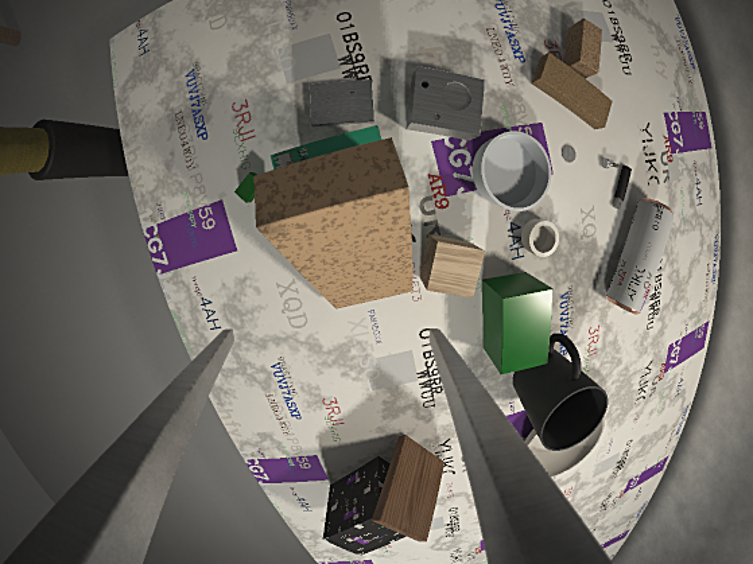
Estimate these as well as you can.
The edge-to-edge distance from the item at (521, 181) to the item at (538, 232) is 2.1 cm.
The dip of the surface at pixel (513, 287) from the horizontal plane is 90 deg.
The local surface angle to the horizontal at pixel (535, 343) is 0 deg.
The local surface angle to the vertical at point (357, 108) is 90 deg.
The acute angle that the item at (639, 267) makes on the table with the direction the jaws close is 72 deg.
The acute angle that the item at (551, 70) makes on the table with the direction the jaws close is 25 deg.
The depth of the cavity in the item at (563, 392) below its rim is 10.0 cm.
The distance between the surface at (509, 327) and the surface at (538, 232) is 11.4 cm.
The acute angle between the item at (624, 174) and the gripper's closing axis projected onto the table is 71 deg.
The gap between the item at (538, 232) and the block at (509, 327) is 2.2 cm.
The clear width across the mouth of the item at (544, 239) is 2.9 cm.
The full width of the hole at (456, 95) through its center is 2.8 cm.
